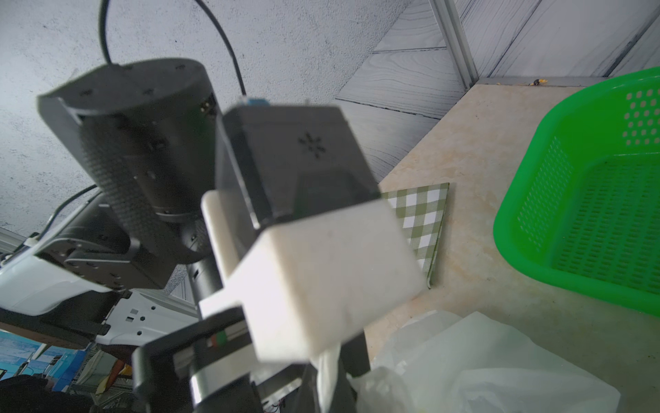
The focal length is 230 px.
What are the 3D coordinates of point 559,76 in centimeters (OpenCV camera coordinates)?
(44.6, -25.4, 44.0)

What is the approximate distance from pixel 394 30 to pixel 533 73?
301 millimetres

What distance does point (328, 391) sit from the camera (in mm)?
64

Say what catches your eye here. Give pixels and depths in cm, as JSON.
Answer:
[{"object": "white strip", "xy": [326, 368], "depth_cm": 6.4}]

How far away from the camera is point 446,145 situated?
530 mm

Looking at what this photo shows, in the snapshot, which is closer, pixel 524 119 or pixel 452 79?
pixel 524 119

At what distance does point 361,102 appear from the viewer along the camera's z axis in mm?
577

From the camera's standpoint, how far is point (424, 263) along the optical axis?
397mm

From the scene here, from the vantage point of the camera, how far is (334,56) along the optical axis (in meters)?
0.521

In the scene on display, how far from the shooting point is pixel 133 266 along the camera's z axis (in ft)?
0.541

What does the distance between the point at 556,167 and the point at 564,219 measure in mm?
66

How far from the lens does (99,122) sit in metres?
0.082

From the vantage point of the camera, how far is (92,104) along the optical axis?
3.20 inches

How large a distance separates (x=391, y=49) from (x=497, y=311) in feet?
1.784

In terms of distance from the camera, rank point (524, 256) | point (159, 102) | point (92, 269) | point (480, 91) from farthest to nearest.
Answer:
point (480, 91) → point (524, 256) → point (92, 269) → point (159, 102)

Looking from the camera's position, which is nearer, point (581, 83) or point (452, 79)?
point (581, 83)

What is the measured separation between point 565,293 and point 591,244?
64 millimetres

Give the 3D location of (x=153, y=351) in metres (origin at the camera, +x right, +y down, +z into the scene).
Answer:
(-0.060, 0.043, 0.081)
